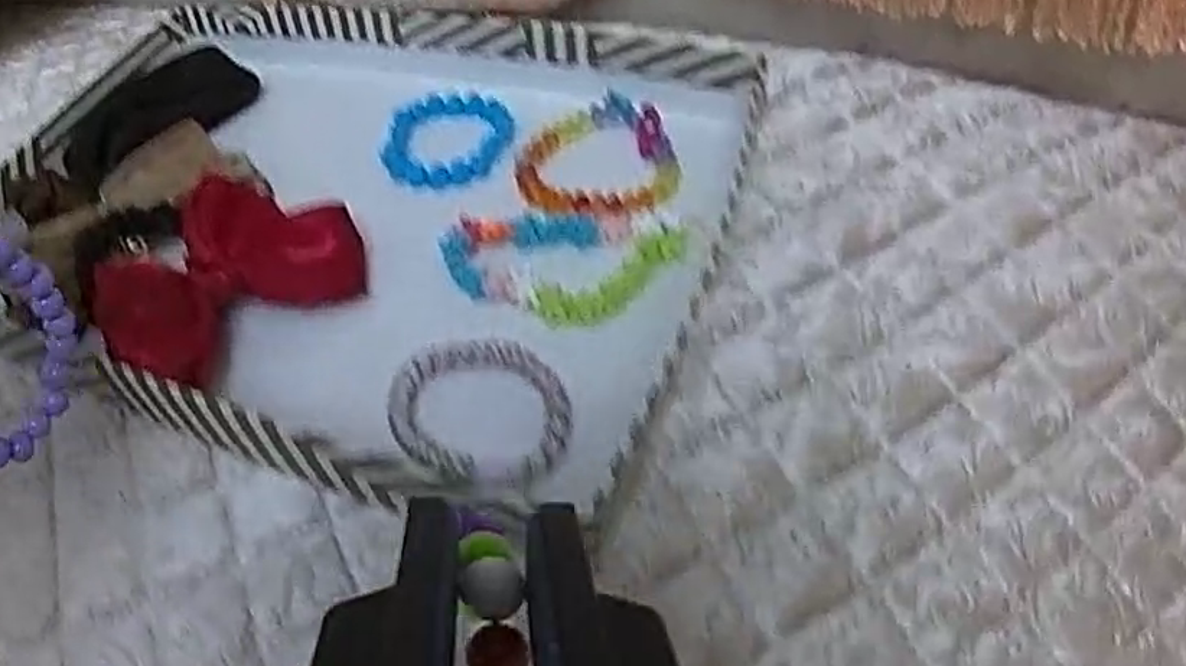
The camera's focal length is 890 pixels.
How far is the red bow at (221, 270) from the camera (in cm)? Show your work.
Real span ≈ 10.5 cm
Opposite edges: (104, 338), (338, 203)
Span in pixels = √((338 − 104)² + (338 − 203)²) = 270 px
Distance = focal length × real span / span in pixels = 890 × 10.5 / 270 = 34.6 cm
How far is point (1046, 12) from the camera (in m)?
0.320
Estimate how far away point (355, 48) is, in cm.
44.1
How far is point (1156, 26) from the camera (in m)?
0.292
